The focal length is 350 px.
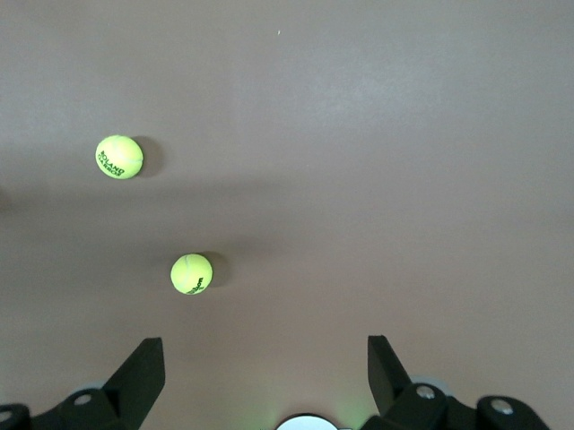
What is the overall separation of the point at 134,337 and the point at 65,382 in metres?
0.185

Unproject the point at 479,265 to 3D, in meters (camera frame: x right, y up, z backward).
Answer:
(0.338, -0.087, -0.612)

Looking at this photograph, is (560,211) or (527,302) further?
(527,302)

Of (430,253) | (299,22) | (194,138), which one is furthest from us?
(430,253)

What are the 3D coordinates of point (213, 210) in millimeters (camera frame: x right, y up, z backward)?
(-129, 11, -599)

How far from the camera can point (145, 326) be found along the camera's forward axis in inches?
25.90

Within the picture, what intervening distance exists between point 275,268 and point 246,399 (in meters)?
0.290

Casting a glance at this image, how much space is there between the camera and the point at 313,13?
521mm

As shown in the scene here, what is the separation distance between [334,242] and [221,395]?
1.283 feet

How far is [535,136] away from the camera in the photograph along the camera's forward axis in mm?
557

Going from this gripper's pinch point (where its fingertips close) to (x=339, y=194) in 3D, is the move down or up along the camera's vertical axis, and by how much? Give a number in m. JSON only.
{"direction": "up", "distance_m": 0.096}

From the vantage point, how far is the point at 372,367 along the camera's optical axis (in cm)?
14.9

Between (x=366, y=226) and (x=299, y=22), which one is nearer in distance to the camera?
(x=299, y=22)

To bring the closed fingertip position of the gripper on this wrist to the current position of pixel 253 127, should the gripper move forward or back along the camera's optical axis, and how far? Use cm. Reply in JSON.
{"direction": "forward", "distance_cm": 40.0}

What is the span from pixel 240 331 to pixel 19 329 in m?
0.430

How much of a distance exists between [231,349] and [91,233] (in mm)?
335

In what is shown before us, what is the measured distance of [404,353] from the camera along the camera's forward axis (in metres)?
0.660

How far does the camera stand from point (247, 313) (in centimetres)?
64.6

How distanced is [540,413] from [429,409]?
0.821 m

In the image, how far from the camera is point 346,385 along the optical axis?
26.78 inches

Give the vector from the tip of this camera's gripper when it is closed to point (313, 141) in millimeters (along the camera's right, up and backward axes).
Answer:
(51, 183, -403)

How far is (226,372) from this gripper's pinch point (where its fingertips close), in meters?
0.582

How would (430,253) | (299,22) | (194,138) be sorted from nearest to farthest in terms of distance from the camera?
(299,22) → (194,138) → (430,253)

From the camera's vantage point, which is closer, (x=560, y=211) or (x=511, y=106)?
(x=511, y=106)

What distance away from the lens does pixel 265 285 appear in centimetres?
63.1

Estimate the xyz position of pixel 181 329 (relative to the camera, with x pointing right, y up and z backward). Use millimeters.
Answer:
(-204, -215, -657)

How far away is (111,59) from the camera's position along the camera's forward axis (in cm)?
54.3
